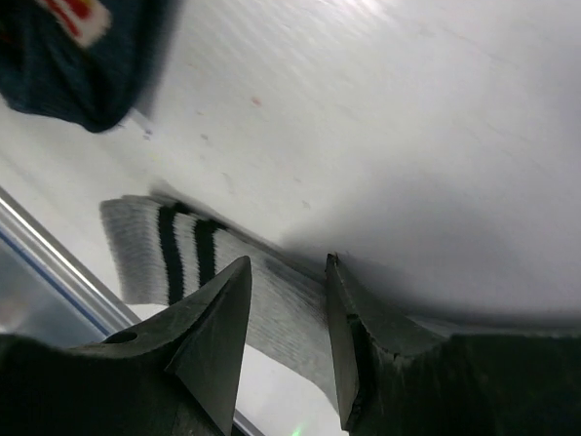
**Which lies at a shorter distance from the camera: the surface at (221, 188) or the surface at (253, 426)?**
The closer one is the surface at (221, 188).

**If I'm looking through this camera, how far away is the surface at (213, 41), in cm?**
Around 12.0 centimetres.

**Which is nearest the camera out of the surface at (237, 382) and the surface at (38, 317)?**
The surface at (237, 382), I think.

